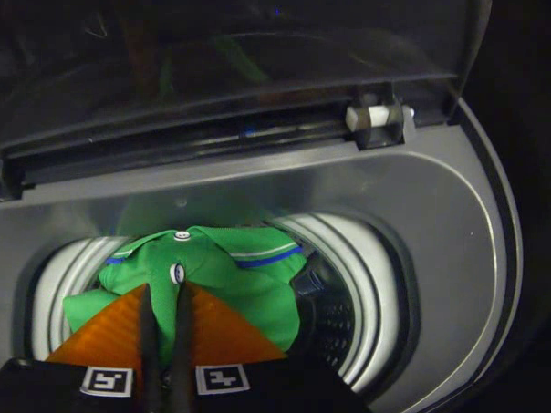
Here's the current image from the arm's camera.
### What's the range from the camera to the white hinge pin located at (377,116)? (in millimetres) Return JSON.
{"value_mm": 159}

### What's the range from the camera to point (194,178)? (in millimetres) Return JSON.
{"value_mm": 157}

### What's the range from the camera to the green garment located at (213,269)? (in millimetres) Return JSON.
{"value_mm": 163}

### What's the range from the camera to point (18,224)? (in millimetres) Return JSON.
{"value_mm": 153}

### What's the range from the camera to point (9,156)? (in millimetres) Return JSON.
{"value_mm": 133}

### What's the range from the camera to point (6,263)? (in millimetres) Return JSON.
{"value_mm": 155}

